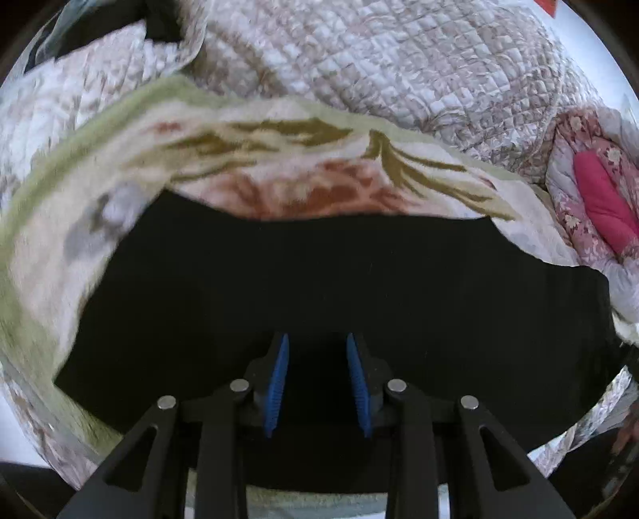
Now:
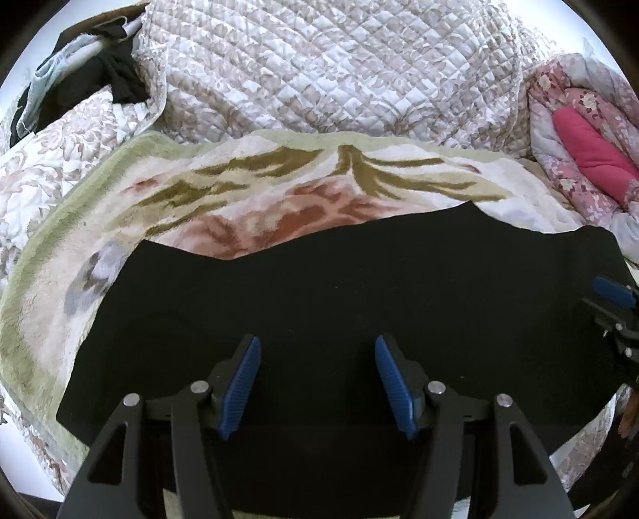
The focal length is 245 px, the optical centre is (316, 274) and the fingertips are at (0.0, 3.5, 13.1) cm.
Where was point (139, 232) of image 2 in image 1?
[160, 177]
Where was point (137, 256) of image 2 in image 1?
[159, 204]
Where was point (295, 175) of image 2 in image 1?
[325, 149]
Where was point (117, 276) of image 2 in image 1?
[134, 224]
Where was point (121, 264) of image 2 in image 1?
[140, 211]
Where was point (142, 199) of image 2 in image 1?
[165, 143]
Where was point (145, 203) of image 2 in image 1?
[168, 147]
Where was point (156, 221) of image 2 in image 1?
[179, 168]
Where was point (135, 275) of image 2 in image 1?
[155, 225]
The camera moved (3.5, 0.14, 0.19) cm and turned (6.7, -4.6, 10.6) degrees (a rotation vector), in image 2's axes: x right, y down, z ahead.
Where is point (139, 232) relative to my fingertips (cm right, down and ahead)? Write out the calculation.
Same point in image 1: (160, 177)
Lens distortion: too large to triangulate
Depth by eye ≈ 18.5 cm
Right of the camera ≈ -16.6 cm
Down from the camera ≈ -3.9 cm
From the fingertips = (right, down, depth) − fingertips = (-16.6, -3.9, 18.5) − (0.0, 3.5, 13.1) = (-16.6, -7.4, 5.4) cm
Between the fingers? no
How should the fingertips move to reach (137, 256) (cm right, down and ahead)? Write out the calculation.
Same point in image 1: (159, 204)
Lens distortion: too large to triangulate
Depth by eye ≈ 15.7 cm
Right of the camera ≈ -14.2 cm
Down from the camera ≈ -1.4 cm
From the fingertips = (right, down, depth) − fingertips = (-14.2, -1.4, 15.7) − (0.0, 3.5, 13.1) = (-14.2, -4.9, 2.6) cm
Between the fingers? no
